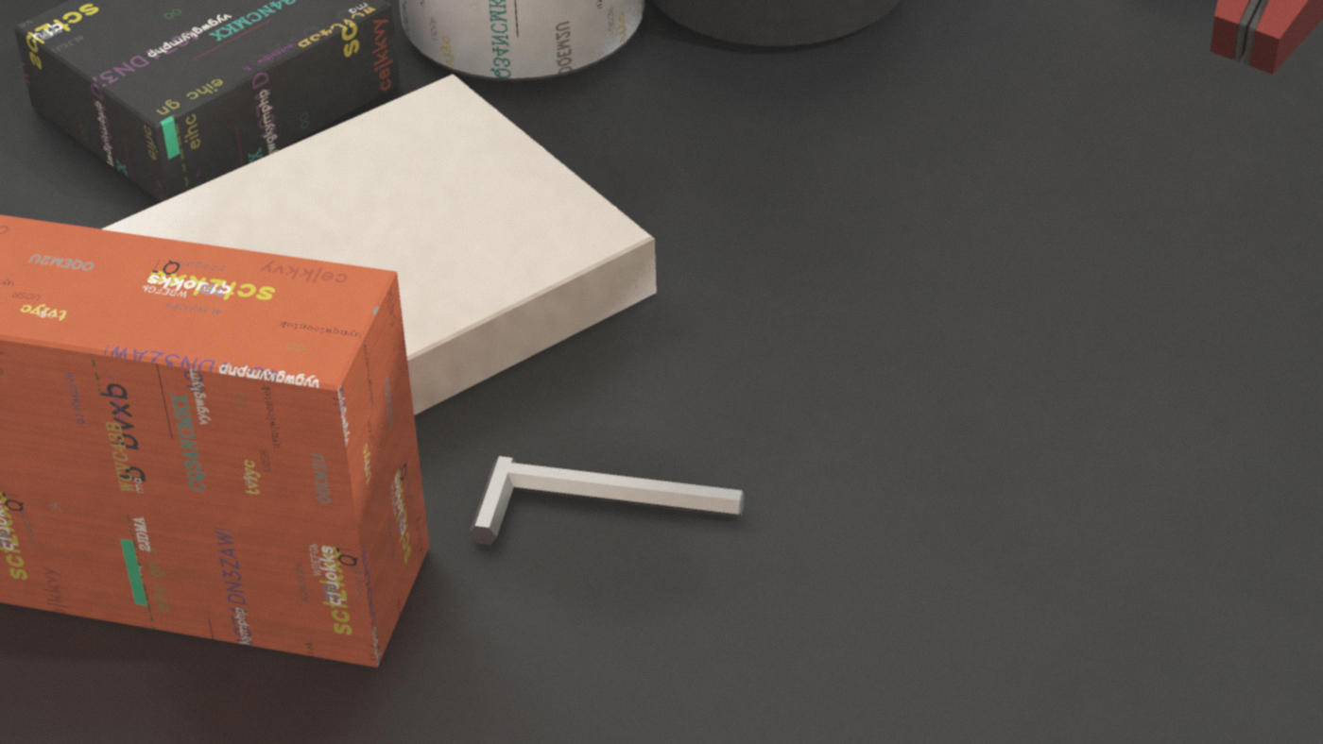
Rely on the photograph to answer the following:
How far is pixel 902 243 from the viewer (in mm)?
709

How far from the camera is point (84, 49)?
73.4cm

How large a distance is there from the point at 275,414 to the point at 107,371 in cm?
3.8

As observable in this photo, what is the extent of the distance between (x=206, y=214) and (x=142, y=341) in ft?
0.480

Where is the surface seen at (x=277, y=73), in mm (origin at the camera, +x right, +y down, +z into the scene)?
(-108, -84, 729)

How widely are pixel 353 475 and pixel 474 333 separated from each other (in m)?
0.107

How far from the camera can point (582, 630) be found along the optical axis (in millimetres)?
605

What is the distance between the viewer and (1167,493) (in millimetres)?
634

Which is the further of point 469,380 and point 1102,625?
point 469,380

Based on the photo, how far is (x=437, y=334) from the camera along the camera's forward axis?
653mm

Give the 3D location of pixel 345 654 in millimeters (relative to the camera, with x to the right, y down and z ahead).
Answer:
(-73, 65, 596)

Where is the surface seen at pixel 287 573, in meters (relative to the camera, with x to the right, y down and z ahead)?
(-0.084, 0.045, 0.582)

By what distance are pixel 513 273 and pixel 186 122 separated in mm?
111

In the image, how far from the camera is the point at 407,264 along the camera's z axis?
0.674m

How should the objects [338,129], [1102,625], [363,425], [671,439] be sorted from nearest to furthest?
[363,425] < [1102,625] < [671,439] < [338,129]

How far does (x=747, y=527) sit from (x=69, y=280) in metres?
0.173

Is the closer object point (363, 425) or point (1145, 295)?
point (363, 425)

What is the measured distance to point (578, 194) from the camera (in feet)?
2.279

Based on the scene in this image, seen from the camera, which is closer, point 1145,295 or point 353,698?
point 353,698

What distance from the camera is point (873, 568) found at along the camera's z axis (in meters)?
0.617

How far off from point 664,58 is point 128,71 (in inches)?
6.27

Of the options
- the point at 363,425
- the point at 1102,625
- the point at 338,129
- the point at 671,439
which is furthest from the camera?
the point at 338,129

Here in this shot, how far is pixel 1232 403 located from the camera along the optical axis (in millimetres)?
658
